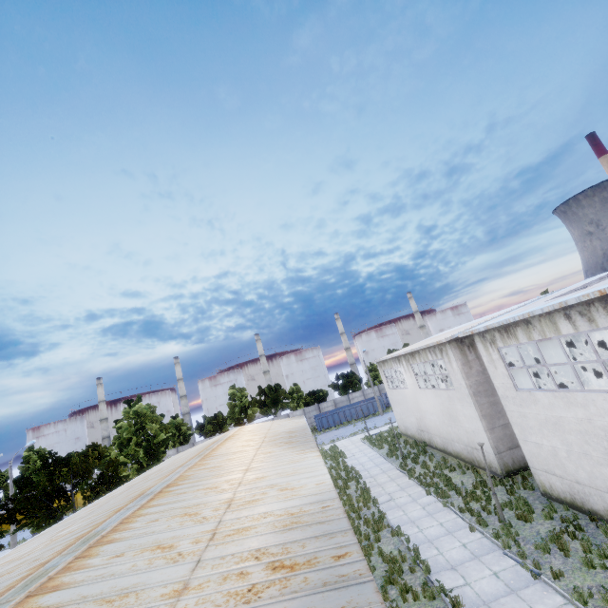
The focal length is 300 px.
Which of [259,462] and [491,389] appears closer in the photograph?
[259,462]

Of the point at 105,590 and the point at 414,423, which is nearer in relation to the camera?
the point at 105,590

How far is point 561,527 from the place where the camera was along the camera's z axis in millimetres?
11781

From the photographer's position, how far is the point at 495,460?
17.0 m

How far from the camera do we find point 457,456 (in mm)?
21328

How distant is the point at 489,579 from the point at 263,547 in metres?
9.62

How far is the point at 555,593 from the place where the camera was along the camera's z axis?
30.0ft

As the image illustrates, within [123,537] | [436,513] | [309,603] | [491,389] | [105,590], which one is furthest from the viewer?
[491,389]

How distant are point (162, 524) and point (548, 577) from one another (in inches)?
476

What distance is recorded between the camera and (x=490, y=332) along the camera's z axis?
577 inches

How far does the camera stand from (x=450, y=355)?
18.7 metres

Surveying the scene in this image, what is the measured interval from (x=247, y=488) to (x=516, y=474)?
15597 mm

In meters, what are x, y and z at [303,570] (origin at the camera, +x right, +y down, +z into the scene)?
(-0.01, 4.37, 4.98)

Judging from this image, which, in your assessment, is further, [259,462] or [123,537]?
[259,462]

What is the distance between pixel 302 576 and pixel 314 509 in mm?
2551

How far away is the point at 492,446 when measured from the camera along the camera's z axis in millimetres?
17109

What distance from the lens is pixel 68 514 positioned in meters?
42.6

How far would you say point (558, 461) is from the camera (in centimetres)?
1271

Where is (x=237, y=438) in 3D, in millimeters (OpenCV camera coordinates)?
(-4771, 9714, 21969)

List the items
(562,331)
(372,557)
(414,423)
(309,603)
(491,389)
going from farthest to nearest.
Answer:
(414,423) > (491,389) > (372,557) > (562,331) > (309,603)

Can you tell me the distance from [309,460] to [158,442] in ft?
83.0

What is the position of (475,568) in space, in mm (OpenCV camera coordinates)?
(6231, 9614, 11047)

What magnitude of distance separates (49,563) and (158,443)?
26668 mm
